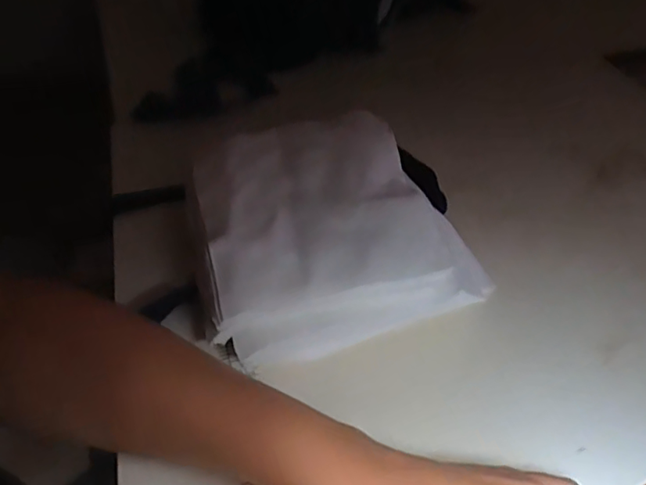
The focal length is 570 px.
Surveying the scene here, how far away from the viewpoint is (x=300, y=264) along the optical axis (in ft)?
1.136

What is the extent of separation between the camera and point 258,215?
373 mm

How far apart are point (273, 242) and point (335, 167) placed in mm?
84

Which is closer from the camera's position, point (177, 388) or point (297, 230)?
point (177, 388)

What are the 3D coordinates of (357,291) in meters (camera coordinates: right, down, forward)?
(0.020, 0.029, 0.335)

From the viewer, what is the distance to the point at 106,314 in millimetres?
278

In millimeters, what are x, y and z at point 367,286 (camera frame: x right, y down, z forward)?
(26, 26, 335)

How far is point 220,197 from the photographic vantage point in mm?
388

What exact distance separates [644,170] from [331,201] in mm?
297

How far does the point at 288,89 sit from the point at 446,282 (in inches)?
14.53

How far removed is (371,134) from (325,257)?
0.130 metres

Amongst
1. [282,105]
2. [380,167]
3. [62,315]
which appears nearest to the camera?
[62,315]

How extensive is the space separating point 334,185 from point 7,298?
210 mm

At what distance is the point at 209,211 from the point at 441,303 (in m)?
0.162

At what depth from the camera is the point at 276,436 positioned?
0.245 meters

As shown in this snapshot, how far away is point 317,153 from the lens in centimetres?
42.2

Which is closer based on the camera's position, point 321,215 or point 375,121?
point 321,215

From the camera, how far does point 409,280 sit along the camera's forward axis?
0.340 m

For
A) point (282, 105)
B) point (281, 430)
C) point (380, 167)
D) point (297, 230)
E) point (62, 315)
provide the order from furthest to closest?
1. point (282, 105)
2. point (380, 167)
3. point (297, 230)
4. point (62, 315)
5. point (281, 430)

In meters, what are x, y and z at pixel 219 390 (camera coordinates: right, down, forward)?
(-0.047, 0.068, 0.261)

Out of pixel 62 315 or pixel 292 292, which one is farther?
pixel 292 292

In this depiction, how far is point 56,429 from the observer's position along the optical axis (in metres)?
0.279

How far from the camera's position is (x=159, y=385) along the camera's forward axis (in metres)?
0.262
